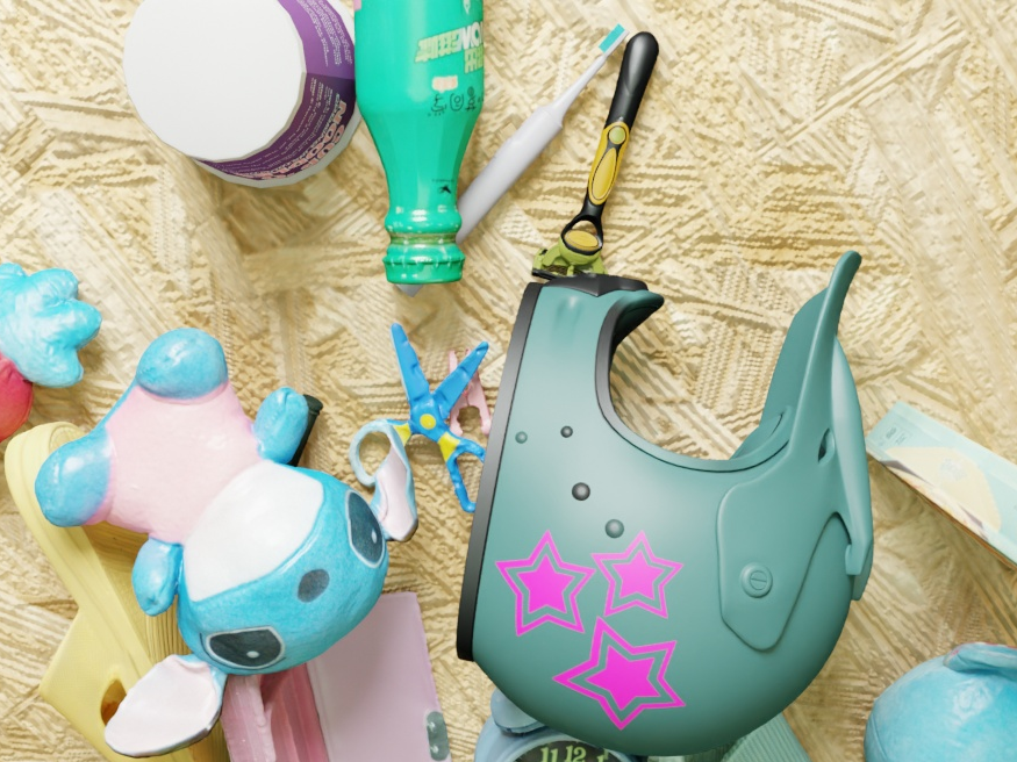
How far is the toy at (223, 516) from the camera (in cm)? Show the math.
Edges: (119, 754), (391, 497)
Actual size ≈ 20.5 cm
Size in pixels = sqrt((391 - 119)^2 + (754 - 497)^2) = 374 px
Focal length ≈ 1070 px
Distance = focal length * actual size / size in pixels = 1070 * 20.5 / 374 = 58.6 cm
